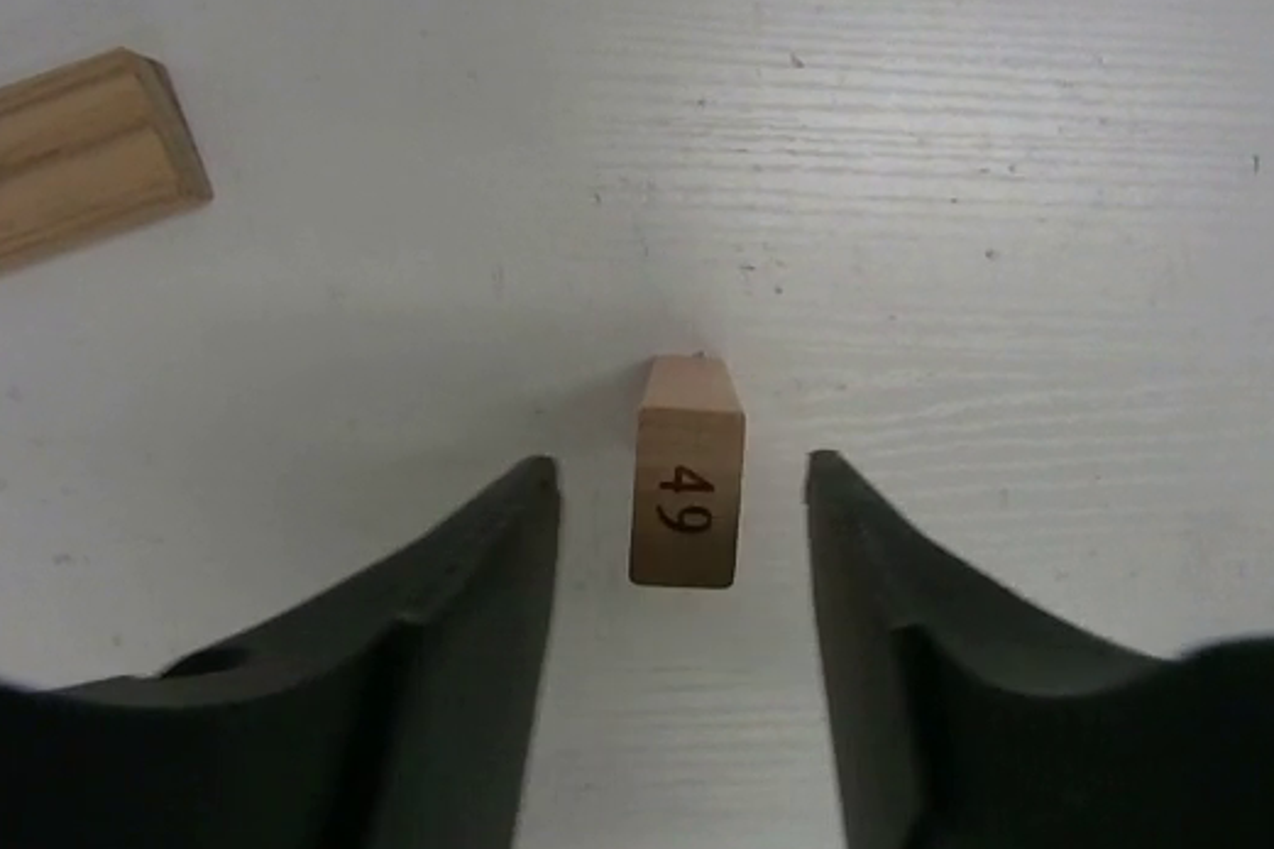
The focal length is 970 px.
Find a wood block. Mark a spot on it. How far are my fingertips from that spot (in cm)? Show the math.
Where the fingertips would meet: pixel (682, 474), depth ≈ 14.9 cm
Wood block: pixel (67, 157), depth ≈ 18.2 cm
Forward = object depth - fingertip depth = 18.2 - 14.9 = 3.3 cm
Right of the fingertips ≈ -11.8 cm
Down from the fingertips ≈ -5.6 cm
Total distance = sqrt(forward^2 + right^2 + down^2) = sqrt(3.3^2 + (-11.8)^2 + (-5.6)^2) = 13.5 cm
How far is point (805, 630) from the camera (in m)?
0.21
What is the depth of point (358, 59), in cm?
19.3
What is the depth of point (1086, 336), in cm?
20.4
